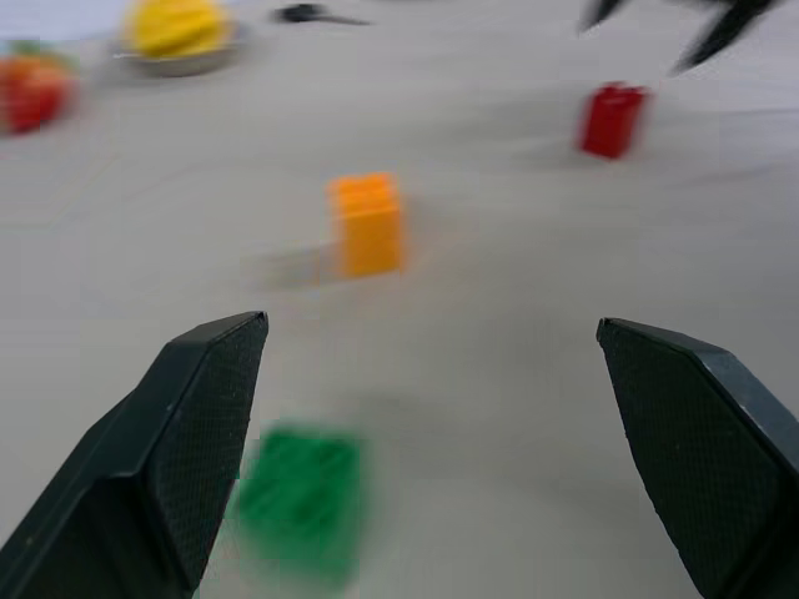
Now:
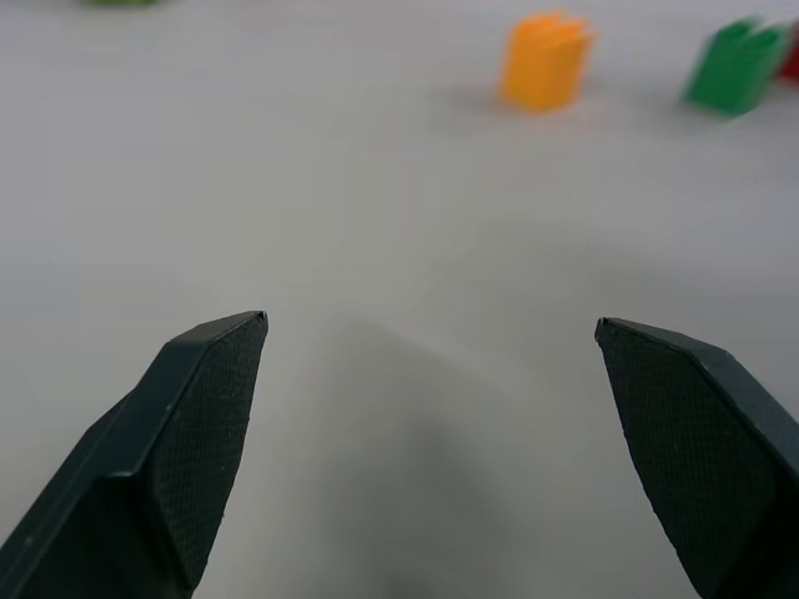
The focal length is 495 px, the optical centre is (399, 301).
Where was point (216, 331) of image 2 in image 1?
on the gripper
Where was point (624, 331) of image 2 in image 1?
on the gripper
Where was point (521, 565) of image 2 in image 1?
out of view
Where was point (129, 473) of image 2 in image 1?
on the gripper
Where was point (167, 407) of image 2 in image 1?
on the gripper
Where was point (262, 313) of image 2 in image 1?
on the gripper
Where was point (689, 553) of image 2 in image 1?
on the gripper
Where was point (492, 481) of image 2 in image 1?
out of view
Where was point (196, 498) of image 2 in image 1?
on the gripper
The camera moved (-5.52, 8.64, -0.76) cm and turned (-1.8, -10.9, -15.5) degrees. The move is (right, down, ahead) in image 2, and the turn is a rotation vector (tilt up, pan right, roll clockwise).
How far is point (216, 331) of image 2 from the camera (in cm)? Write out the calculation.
In image 1: it moves with the camera, so can't triangulate
Estimated depth ≈ 8.3 cm
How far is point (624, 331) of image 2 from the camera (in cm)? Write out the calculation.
In image 1: it moves with the camera, so can't triangulate
Estimated depth ≈ 9.2 cm
